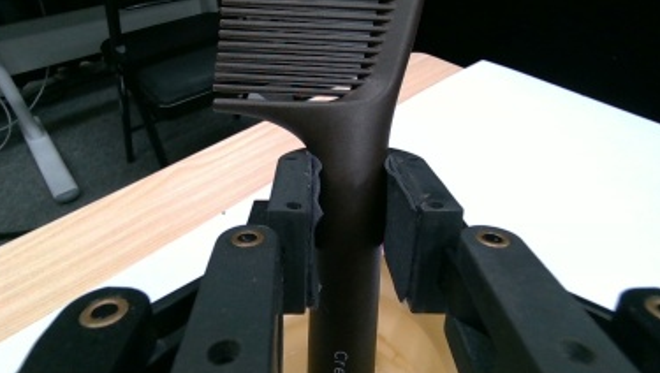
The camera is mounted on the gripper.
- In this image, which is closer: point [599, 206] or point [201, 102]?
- Point [599, 206].
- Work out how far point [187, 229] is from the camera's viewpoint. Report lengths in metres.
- 0.294 m.
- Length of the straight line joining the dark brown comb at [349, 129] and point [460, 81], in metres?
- 0.395 m.
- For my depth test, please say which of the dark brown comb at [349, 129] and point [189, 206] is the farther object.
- Point [189, 206].
